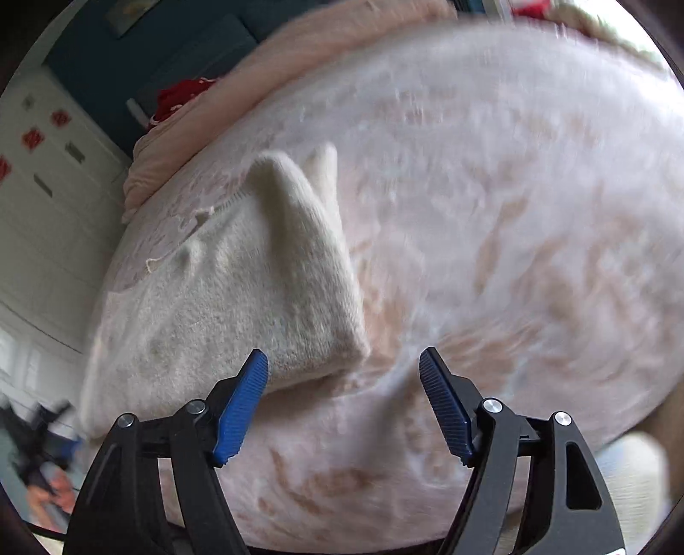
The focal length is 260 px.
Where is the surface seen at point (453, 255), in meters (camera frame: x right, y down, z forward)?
(0.076, -0.022, 0.170)

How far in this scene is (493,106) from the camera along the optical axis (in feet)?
0.804

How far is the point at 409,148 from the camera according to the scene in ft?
0.838

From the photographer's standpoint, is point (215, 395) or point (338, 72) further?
point (338, 72)

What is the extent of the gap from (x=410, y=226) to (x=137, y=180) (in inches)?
40.25

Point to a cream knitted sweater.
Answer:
(240,295)

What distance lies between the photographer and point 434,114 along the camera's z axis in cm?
27.6

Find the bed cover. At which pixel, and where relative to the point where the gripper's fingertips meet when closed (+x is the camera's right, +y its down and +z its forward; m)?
[513,214], offset (0.130, -0.093, 0.037)

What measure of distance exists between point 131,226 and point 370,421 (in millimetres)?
943

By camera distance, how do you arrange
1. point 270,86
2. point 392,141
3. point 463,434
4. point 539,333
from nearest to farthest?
1. point 463,434
2. point 539,333
3. point 392,141
4. point 270,86

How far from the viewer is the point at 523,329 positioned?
4.90 inches

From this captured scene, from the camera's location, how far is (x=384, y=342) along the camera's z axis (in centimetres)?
15.9

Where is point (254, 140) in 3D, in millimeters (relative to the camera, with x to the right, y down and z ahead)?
(-186, -311, 475)

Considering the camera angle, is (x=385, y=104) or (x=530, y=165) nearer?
(x=530, y=165)

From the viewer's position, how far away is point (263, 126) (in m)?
0.510

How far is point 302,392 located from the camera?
163mm

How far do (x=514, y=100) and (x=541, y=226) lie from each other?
245mm

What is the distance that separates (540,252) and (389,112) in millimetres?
293

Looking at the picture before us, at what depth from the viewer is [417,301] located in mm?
164
